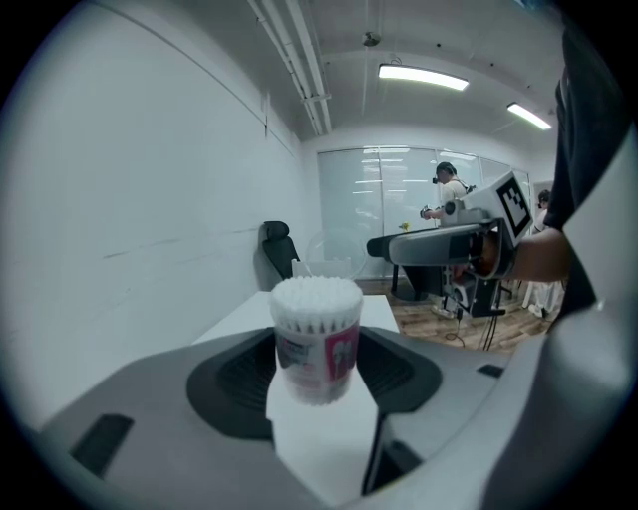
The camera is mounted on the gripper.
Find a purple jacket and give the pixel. not found
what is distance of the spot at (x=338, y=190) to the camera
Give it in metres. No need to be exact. around 2.5m
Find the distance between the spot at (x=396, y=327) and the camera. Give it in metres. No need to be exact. around 0.4m
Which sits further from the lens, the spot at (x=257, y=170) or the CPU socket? not in this picture
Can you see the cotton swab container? yes
